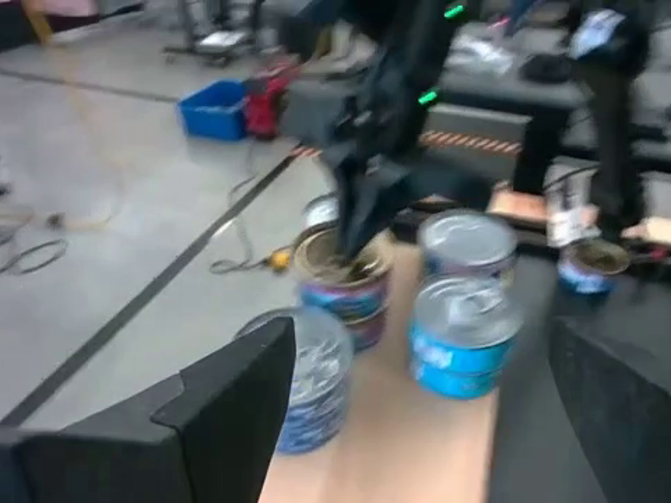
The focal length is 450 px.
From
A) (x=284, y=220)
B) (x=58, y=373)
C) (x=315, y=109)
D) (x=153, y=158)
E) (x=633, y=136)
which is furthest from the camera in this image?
(x=153, y=158)

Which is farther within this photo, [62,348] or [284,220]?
[284,220]

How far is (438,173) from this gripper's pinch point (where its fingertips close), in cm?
20.2

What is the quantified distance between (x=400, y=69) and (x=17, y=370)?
71.27 inches

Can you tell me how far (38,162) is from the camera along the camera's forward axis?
280.1 centimetres

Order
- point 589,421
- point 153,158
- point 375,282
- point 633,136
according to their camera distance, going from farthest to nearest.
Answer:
point 153,158, point 633,136, point 375,282, point 589,421

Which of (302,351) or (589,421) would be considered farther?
(302,351)

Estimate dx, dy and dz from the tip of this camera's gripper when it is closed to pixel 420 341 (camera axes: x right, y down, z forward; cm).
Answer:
(4.4, 4.9, 23.6)

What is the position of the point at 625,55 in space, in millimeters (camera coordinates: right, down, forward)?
(291, -198, 426)

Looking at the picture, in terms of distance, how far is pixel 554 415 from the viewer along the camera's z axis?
0.492 meters

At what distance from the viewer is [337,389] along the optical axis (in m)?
0.314

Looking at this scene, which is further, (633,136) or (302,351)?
(633,136)

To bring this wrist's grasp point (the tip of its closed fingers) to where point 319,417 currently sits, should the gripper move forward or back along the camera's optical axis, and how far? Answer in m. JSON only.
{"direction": "forward", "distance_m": 0.203}

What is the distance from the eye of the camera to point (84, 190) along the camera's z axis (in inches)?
100.37

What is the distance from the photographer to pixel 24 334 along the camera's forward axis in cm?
176.3

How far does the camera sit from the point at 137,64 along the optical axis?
13.595 ft

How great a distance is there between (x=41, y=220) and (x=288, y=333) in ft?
8.693

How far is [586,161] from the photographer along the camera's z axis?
0.954 metres

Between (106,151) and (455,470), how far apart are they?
10.132ft

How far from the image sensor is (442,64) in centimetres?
31.3

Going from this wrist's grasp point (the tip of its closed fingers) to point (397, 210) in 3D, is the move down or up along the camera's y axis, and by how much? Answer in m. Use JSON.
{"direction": "up", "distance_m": 0.052}

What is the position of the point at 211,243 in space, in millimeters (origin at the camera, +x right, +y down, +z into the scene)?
(-566, -35, 2166)

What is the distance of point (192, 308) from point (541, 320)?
4.923 feet

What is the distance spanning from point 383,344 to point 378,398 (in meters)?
0.055

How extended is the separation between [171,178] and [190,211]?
39.1cm

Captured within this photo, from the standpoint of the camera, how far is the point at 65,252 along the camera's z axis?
7.019ft

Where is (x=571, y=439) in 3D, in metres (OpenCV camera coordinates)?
(0.258, 0.207, 0.468)
